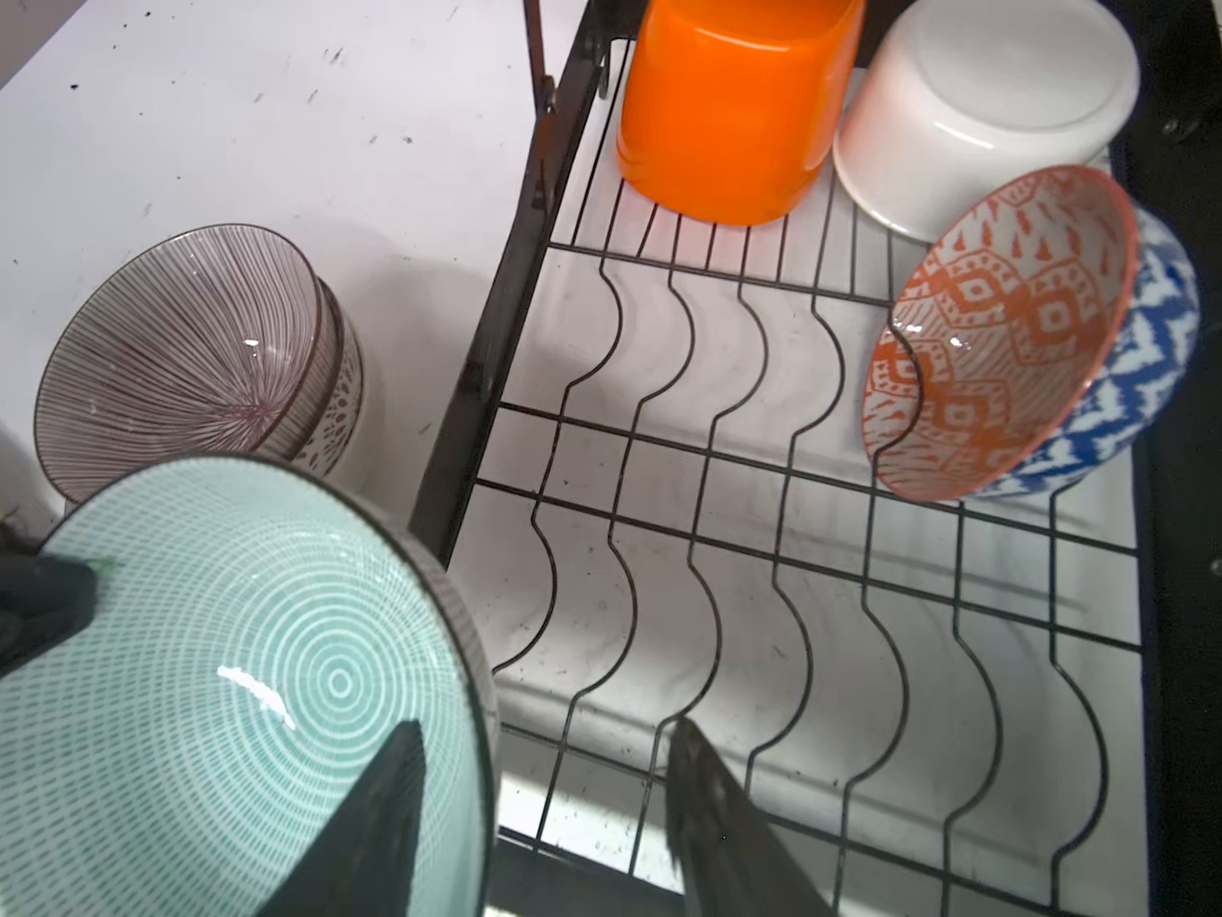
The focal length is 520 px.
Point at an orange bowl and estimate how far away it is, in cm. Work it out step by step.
Location: (728, 104)
Endpoints: (629, 76), (838, 122)
Span in the image = √((838 − 629)² + (122 − 76)²) = 214 px
Real span ≈ 9.8 cm
Distance from the camera = focal length × real span ÷ span in the image = 520 × 9.8 ÷ 214 = 23.8 cm
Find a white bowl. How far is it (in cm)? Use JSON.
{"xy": [981, 111], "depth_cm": 21.5}
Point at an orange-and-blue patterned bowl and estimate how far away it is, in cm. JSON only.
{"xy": [1004, 333], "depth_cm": 22.7}
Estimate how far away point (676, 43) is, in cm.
21.6
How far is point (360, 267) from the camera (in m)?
0.311
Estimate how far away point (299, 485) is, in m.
0.107
